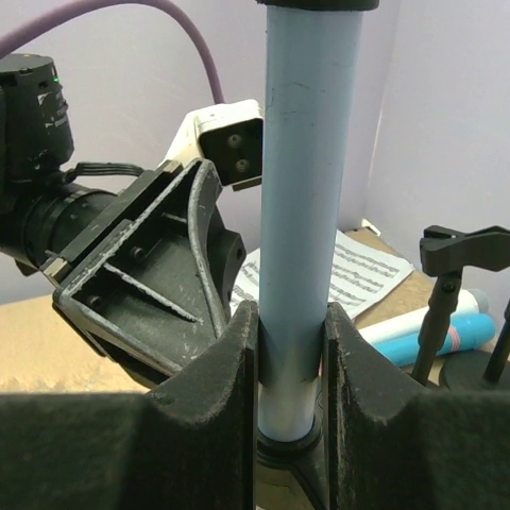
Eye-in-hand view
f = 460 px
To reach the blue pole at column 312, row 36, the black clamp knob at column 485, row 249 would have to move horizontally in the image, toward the left.
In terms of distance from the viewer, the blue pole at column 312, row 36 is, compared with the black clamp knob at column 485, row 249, closer.
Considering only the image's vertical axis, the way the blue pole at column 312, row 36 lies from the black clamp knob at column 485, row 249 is up.
